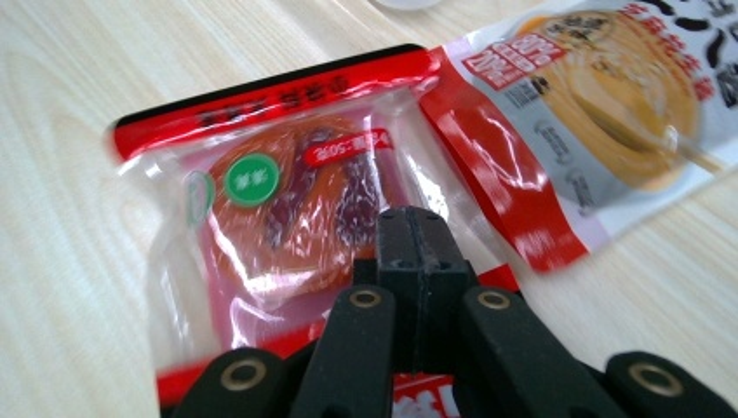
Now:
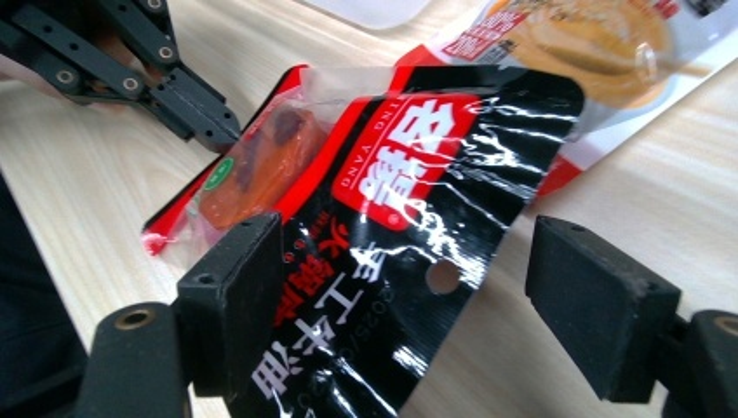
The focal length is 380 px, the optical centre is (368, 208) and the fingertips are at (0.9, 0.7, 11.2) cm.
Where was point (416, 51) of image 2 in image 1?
[434, 52]
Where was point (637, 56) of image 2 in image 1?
[665, 136]
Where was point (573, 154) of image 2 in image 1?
[583, 230]
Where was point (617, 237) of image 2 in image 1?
[601, 324]
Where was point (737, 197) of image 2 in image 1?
[714, 307]
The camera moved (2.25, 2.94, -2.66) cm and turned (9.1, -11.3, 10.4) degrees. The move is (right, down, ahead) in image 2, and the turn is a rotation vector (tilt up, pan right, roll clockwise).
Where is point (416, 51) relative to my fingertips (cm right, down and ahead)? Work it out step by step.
Match in image 1: (434, 52)
Lens distortion: small
Corrected for the turn = (434, 52) rotated by (-9.1, 11.3, -10.4) degrees = (484, 97)
Shift in x = 484 - 416 = 68 px
Pixels from centre = 484 - 368 = 116 px
Depth = (focal length * move right - pixels from centre * move ahead) / shift = (380 * 2.25 - 116 * (-2.66)) / 68 = (855 - (-308.56)) / 68 = 1163.56 / 68 = 17.1 cm
Right of the camera = (x - centre x) * depth / focal length = (416 - 368) * 17.1 / 380 = 2.2 cm
Down from the camera = (y - centre y) * depth / focal length = (51 - 208) * 17.1 / 380 = -7.1 cm
Offset = (right, down, depth) - fingertips = (2.2, -7.1, 17.1) - (0.9, 0.7, 11.2) = (1.3, -7.8, 5.9) cm
Between the fingers? no
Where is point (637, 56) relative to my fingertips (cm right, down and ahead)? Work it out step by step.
Match in image 1: (665, 136)
Lens distortion: small
Corrected for the turn = (665, 136) rotated by (-9.1, 11.3, -10.4) degrees = (779, 121)
Shift in x = 779 - 637 = 142 px
Pixels from centre = 779 - 368 = 411 px
Depth = (focal length * move right - pixels from centre * move ahead) / shift = (380 * 2.25 - 411 * (-2.66)) / 142 = (855 - (-1093.26)) / 142 = 1948.26 / 142 = 13.7 cm
Right of the camera: about 9.8 cm
Down from the camera: about -5.6 cm
Offset = (right, down, depth) - fingertips = (9.8, -5.6, 13.7) - (0.9, 0.7, 11.2) = (8.9, -6.3, 2.5) cm
Between the fingers? no
